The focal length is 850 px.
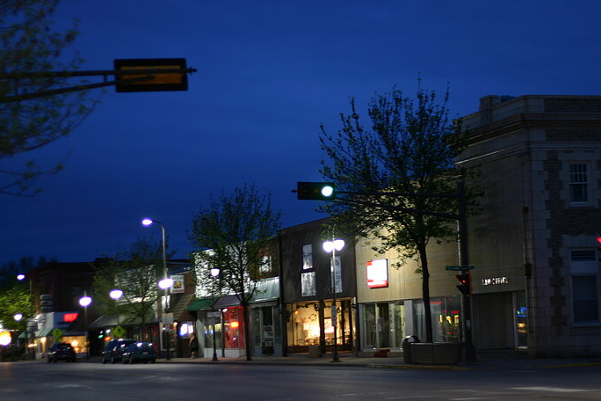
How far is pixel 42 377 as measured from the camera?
39.0m

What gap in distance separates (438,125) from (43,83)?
87.6ft

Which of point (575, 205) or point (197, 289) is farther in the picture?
point (197, 289)

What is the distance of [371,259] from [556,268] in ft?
42.6

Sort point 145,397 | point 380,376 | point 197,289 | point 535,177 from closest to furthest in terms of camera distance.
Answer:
point 145,397, point 380,376, point 535,177, point 197,289

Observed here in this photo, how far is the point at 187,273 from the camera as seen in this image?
68640 mm

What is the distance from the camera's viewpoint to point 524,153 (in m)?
35.3

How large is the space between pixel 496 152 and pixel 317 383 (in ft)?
54.0

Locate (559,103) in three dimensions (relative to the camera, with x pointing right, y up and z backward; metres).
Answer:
(10.97, 4.12, -35.77)

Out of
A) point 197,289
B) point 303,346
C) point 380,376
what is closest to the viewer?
point 380,376

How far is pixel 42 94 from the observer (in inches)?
477

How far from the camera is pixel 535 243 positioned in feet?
114

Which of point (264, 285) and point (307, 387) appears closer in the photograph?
point (307, 387)

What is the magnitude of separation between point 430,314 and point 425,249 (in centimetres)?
550

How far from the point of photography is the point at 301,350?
175ft

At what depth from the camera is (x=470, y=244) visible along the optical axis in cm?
3888

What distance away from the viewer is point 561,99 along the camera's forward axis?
3577cm

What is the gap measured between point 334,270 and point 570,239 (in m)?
12.5

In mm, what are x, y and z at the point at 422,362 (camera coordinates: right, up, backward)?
(5055, -6734, -35026)

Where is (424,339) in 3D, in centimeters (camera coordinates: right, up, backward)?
(621, -696, -4213)

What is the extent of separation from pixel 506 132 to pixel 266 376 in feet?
48.5

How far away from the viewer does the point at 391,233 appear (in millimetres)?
39555

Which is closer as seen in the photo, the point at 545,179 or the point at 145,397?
the point at 145,397
